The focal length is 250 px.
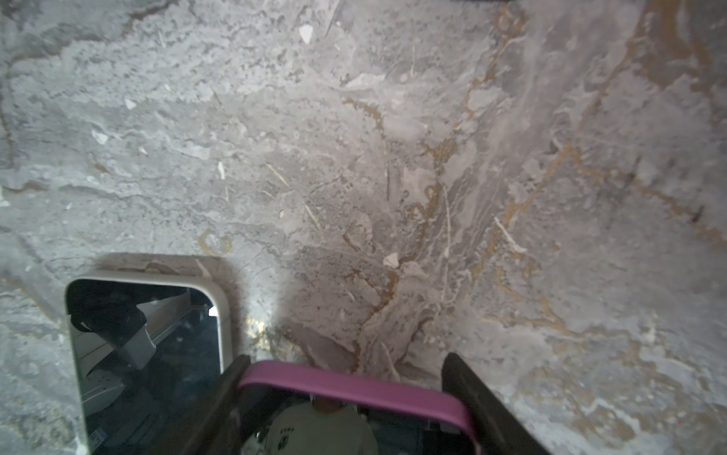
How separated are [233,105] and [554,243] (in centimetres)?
13.2

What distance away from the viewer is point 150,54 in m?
0.100

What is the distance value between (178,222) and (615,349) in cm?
18.2

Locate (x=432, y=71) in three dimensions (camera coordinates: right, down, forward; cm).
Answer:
(3.1, -5.1, 9.1)

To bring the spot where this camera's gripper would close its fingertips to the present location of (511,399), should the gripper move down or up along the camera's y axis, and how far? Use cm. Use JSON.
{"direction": "down", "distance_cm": 1.8}

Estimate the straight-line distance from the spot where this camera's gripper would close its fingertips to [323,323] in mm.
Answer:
19

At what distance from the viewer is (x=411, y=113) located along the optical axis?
9.4cm

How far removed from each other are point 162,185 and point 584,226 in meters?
0.166

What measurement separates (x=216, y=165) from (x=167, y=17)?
55 mm

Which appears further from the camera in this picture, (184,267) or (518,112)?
(184,267)

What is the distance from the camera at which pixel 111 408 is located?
115 mm

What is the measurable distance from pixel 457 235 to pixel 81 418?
0.652ft

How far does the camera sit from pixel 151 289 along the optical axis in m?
0.103

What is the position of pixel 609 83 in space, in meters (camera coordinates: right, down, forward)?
(0.090, -0.045, 0.087)

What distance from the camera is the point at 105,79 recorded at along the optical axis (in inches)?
4.04

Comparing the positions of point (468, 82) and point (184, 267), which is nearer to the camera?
point (468, 82)

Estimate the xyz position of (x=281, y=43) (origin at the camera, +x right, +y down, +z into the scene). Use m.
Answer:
(-0.024, -0.062, 0.095)

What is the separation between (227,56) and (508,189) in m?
0.116

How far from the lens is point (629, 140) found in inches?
3.48

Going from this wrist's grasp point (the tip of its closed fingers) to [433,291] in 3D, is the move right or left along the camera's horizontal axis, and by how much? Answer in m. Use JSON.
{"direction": "right", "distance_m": 0.036}

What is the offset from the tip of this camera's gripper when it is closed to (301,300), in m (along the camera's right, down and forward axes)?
(-0.018, -0.020, 0.013)

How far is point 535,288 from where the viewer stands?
0.322 feet

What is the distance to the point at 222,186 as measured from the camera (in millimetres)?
104

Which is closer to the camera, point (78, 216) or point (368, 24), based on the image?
point (368, 24)

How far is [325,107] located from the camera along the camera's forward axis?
9.6 cm
